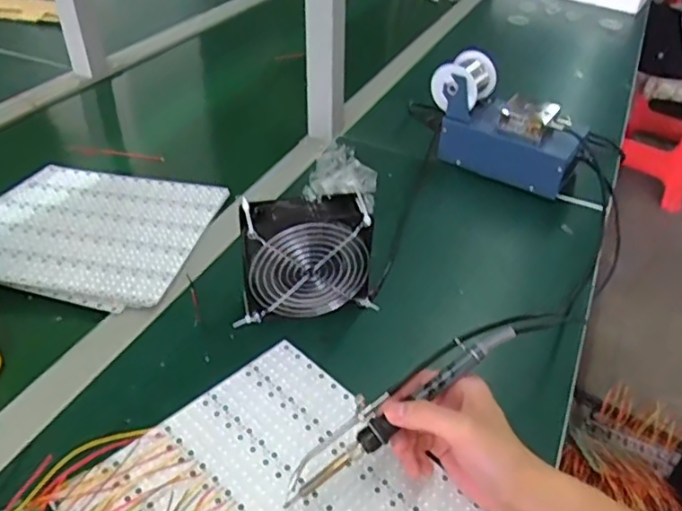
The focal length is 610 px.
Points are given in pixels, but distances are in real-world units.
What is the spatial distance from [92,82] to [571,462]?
1083 mm

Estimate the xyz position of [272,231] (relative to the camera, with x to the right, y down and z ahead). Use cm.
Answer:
(-6.3, -2.2, 56.4)

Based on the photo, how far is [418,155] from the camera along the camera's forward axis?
83.0 centimetres

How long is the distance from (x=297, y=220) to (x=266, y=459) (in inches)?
8.09

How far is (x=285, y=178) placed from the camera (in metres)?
0.928

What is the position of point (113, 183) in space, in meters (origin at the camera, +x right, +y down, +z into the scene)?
(-0.289, -0.092, 0.798)

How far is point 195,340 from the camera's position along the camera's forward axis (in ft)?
1.929

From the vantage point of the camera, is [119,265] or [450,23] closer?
[119,265]

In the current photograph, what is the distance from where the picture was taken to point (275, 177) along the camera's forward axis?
949 mm

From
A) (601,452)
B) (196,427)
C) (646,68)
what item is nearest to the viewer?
(196,427)

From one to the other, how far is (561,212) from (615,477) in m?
0.583

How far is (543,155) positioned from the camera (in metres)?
0.763

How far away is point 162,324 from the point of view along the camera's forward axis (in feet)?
1.967

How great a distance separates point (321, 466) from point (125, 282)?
28.4cm

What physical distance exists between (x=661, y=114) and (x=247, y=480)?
2.176 m

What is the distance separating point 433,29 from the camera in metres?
1.247

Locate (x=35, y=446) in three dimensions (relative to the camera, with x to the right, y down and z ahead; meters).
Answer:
(-0.240, 0.151, 0.496)

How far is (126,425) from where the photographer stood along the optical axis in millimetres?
512

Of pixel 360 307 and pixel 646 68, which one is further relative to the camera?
pixel 646 68

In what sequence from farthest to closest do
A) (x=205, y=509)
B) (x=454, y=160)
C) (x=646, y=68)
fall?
(x=646, y=68), (x=454, y=160), (x=205, y=509)

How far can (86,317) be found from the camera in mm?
620

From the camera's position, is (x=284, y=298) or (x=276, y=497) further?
(x=284, y=298)

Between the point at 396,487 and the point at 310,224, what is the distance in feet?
0.781
